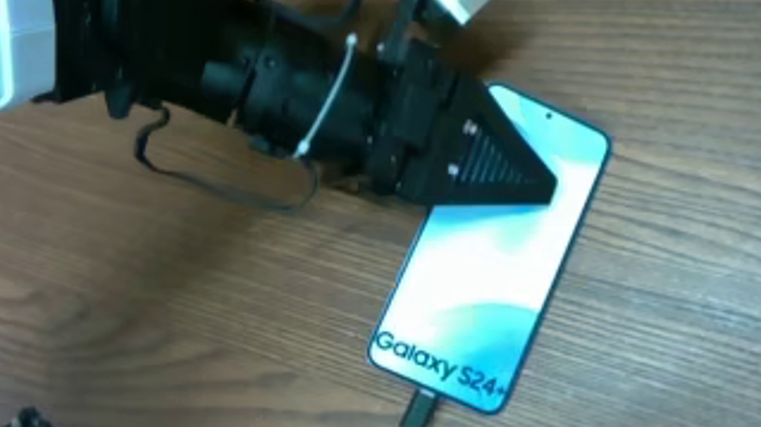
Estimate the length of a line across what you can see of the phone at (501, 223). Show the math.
Actual size ~ 16.3 cm
Edges: (430, 390), (552, 108)
Size in pixels = sqrt((552 - 430)**2 + (390 - 108)**2) = 307 px
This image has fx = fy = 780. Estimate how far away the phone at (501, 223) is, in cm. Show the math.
Distance from the camera = focal length * actual size / size in pixels = 780 * 16.3 / 307 = 41.4 cm
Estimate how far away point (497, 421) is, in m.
0.395
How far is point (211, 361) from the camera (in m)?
0.435
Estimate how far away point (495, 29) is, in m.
0.453
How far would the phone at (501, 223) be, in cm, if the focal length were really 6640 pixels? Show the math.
Distance from the camera = focal length * actual size / size in pixels = 6640 * 16.3 / 307 = 352.5 cm
